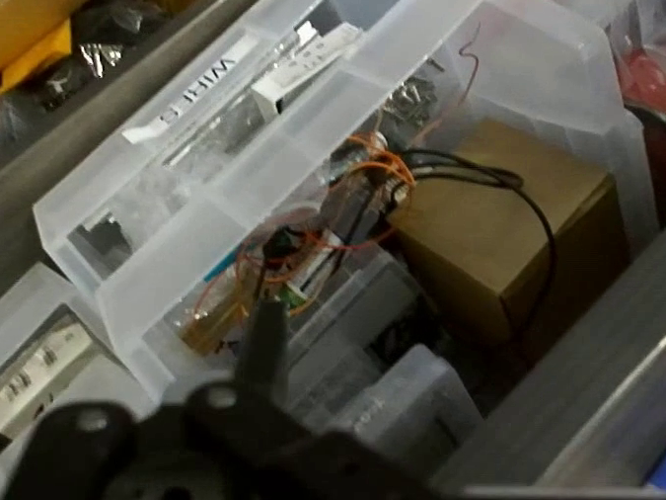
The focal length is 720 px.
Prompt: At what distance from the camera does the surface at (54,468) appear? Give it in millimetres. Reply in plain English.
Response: The surface at (54,468) sits 99 millimeters from the camera.

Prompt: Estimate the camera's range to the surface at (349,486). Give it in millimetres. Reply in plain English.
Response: The surface at (349,486) is at a depth of 88 millimeters.

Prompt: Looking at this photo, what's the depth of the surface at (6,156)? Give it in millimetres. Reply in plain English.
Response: The camera depth at the surface at (6,156) is 471 millimeters.

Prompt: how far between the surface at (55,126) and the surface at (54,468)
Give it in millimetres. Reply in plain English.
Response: The straight-line distance between the surface at (55,126) and the surface at (54,468) is 415 millimeters.

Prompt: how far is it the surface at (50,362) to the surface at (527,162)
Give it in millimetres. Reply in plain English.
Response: The direct distance between the surface at (50,362) and the surface at (527,162) works out to 326 millimeters.

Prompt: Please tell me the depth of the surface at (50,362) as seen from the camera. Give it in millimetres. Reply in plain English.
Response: Seen from the camera, the surface at (50,362) lies at a depth of 469 millimeters.

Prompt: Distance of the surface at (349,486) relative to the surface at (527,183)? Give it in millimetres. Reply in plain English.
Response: The direct distance between the surface at (527,183) and the surface at (349,486) works out to 368 millimeters.

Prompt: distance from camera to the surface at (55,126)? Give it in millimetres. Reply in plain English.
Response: From the lens, the surface at (55,126) is about 473 millimeters away.

